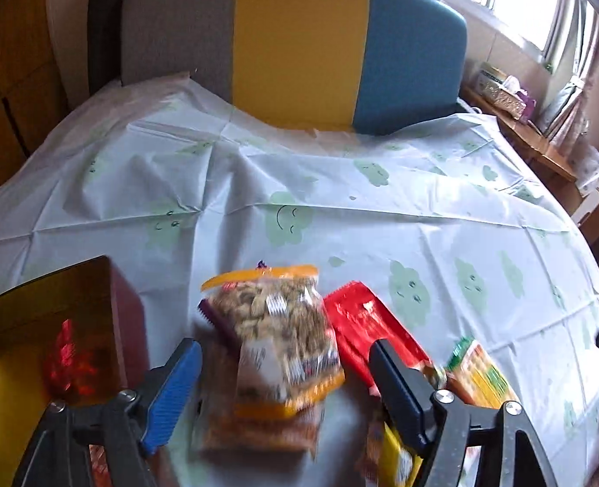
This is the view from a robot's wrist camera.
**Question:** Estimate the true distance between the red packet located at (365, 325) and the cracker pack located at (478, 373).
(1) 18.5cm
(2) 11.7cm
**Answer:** 2

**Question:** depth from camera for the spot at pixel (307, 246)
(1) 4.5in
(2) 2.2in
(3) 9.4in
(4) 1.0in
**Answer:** 3

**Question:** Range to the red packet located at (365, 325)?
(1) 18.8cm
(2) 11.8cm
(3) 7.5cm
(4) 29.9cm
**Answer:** 1

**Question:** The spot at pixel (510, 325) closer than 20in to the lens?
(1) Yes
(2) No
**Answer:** 1

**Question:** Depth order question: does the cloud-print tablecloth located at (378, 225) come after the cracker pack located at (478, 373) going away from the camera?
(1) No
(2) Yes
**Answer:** 2

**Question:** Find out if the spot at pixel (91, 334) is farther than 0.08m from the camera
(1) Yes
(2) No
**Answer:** 1

